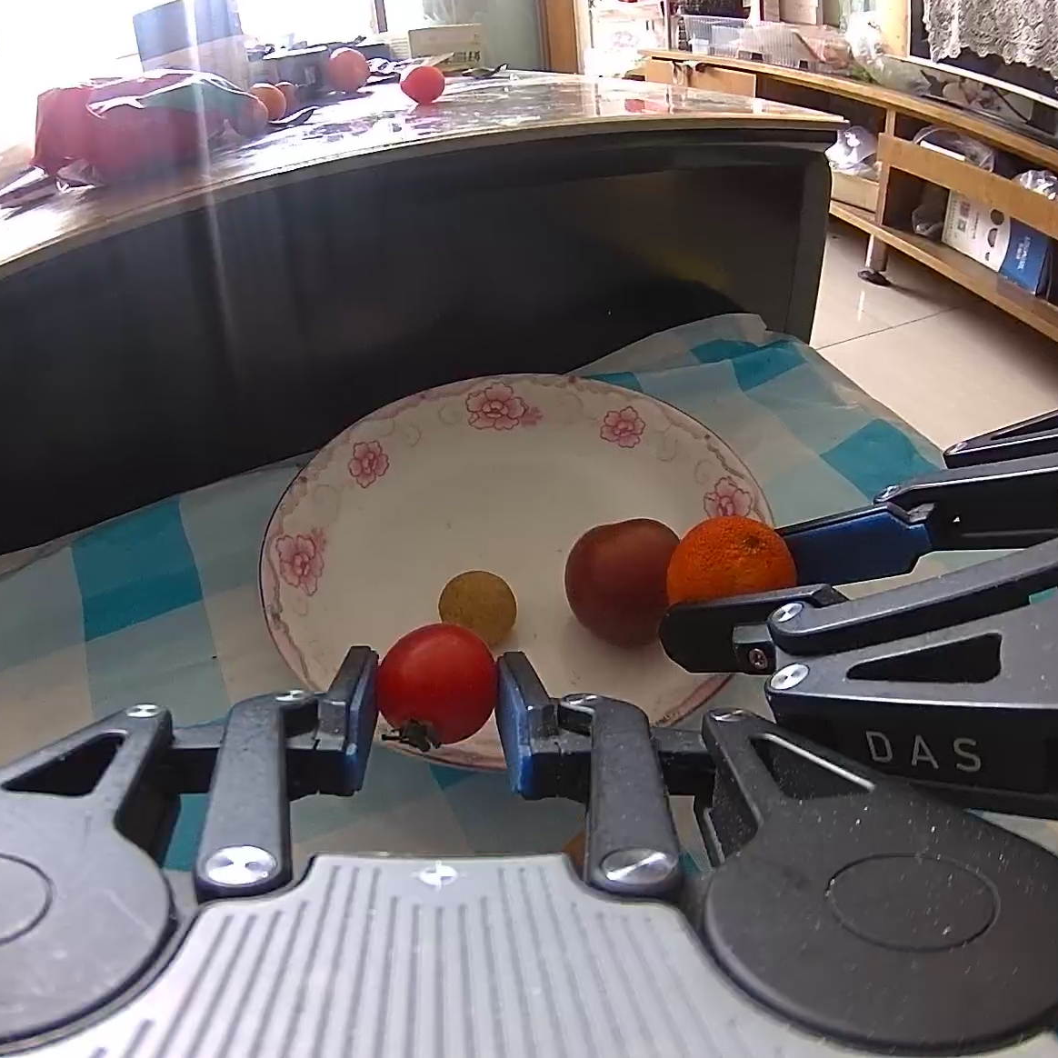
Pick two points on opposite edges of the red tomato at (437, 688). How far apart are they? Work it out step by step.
Actual size ~ 2.5 cm
Endpoints: (421, 626), (451, 741)
Size in the image = sqrt((451 - 421)**2 + (741 - 626)**2) = 119 px
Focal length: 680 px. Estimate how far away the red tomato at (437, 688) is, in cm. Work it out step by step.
Depth = focal length * actual size / size in the image = 680 * 2.5 / 119 = 14.3 cm
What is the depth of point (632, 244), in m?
0.307
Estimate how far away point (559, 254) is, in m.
0.295
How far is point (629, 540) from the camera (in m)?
0.199
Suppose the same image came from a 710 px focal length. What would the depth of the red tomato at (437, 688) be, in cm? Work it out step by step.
Depth = focal length * actual size / size in the image = 710 * 2.5 / 119 = 14.9 cm
